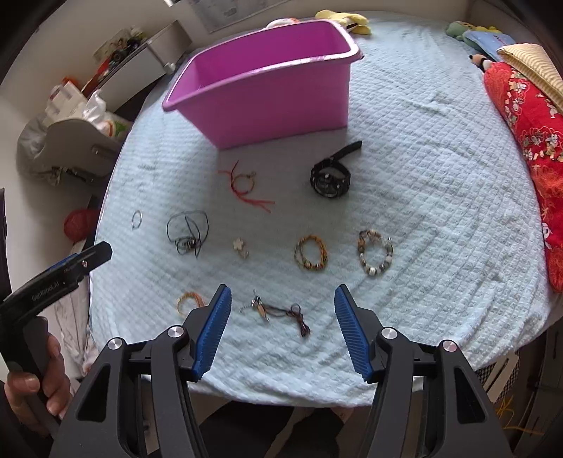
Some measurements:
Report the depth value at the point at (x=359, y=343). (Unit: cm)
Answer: 7.8 cm
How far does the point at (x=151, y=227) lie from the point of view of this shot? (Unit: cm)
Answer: 45.8 cm
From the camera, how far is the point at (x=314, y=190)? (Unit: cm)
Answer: 37.3 cm
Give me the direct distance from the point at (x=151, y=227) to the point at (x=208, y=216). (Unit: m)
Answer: 0.175 m
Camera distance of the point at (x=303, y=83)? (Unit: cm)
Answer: 27.6 cm
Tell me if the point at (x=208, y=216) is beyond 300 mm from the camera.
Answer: yes
